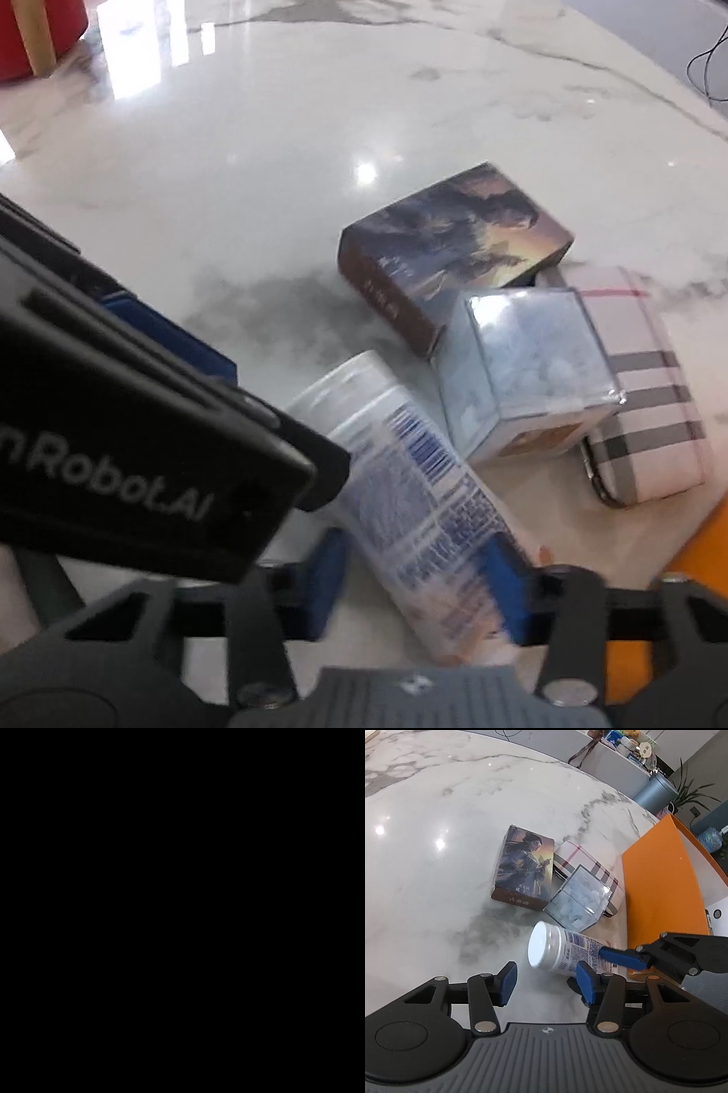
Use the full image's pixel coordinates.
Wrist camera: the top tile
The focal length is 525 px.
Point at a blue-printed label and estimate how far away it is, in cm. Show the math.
Pixel: (413, 480)
Edges: (364, 430), (497, 633)
Size in pixels = √((497 − 364)² + (633 − 430)²) = 243 px
Physical size ≈ 6.7 cm
Depth = focal length × physical size / size in pixels = 525 × 6.7 / 243 = 14.5 cm
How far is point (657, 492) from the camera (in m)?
0.18
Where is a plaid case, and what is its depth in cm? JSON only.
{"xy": [643, 377], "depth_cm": 19.5}
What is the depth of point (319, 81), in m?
0.26
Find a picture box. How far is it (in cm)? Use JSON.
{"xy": [463, 237], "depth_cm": 19.9}
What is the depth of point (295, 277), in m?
0.20
